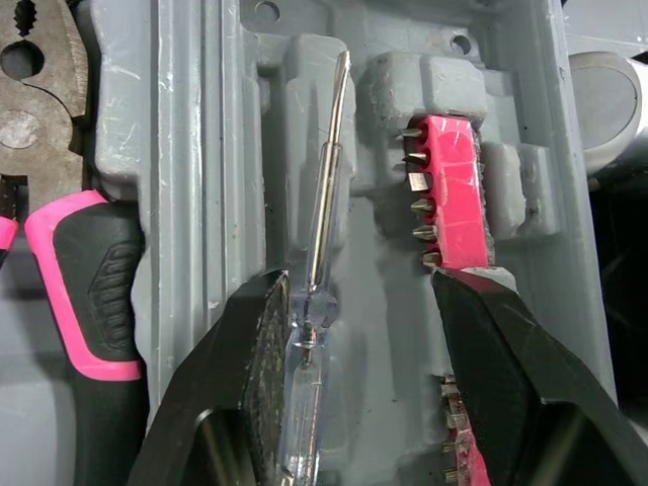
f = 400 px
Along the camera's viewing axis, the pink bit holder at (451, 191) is 114 mm out.
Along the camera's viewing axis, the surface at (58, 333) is 85 mm out.
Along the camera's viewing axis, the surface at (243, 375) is 71 mm out.
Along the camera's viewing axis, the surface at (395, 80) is 116 mm out.
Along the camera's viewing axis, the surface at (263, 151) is 108 mm out.
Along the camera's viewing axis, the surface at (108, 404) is 84 mm out.
